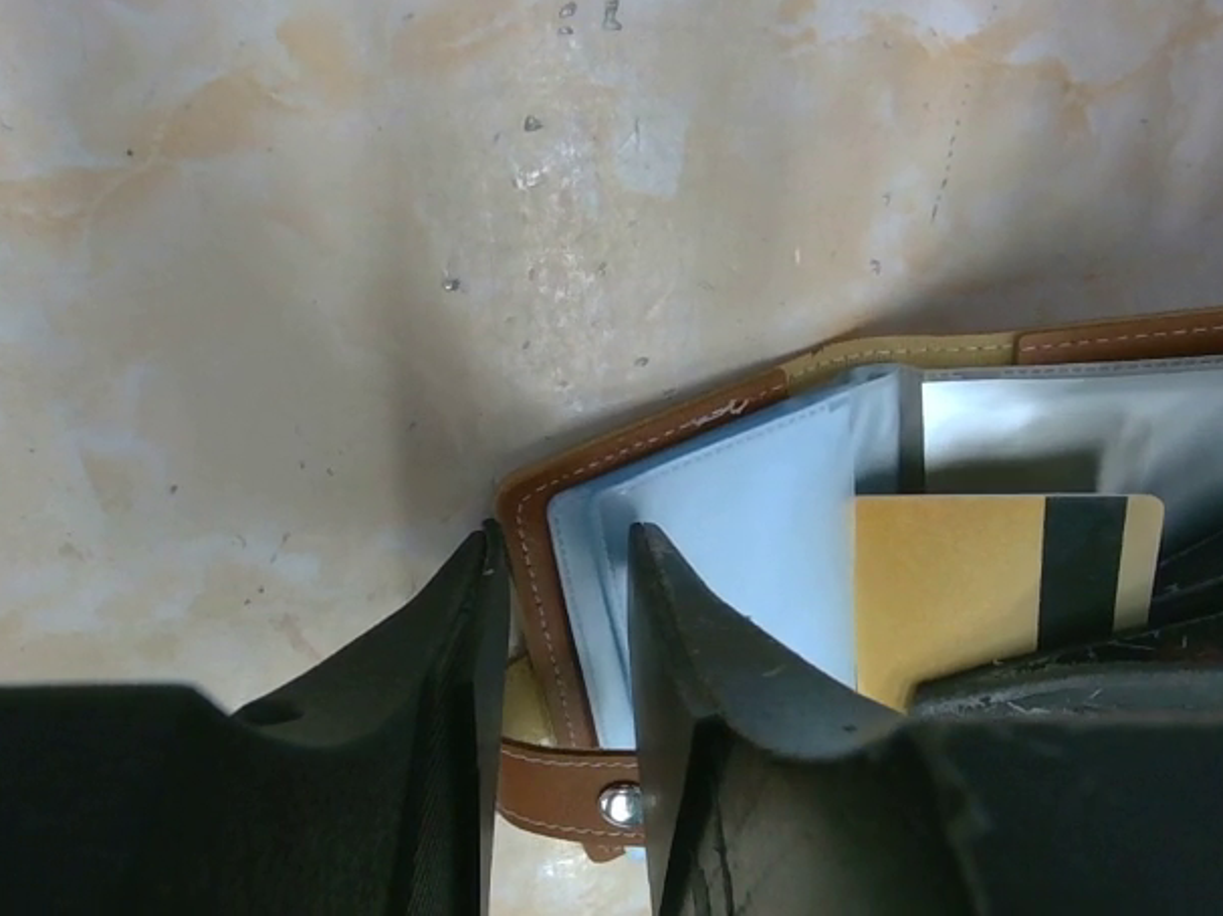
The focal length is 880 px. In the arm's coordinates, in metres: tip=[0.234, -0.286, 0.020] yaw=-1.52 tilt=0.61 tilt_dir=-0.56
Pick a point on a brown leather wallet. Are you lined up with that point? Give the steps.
Brown leather wallet: at (553, 779)
Going straight down, the gripper lands at: (562, 541)
Offset right in the image ~ -0.004 m
Offset up in the image ~ -0.045 m
Image right, in the arm's axes = (cos(yaw), sin(yaw)) = (cos(-1.52), sin(-1.52)) = (0.051, -0.999)
Image up, in the arm's axes = (-sin(yaw), cos(yaw)) = (0.999, 0.051)
Move = offset right * image right + offset up * image up = -0.004 * (0.051, -0.999) + (-0.045) * (0.999, 0.051) = (-0.045, 0.002) m
New position = tip + move = (0.234, -0.286) + (-0.045, 0.002) = (0.189, -0.284) m
Distance to move = sqrt((-0.045)**2 + 0.002**2) = 0.045 m
Lined up (within 0.02 m)? 0.045 >= 0.02, so no
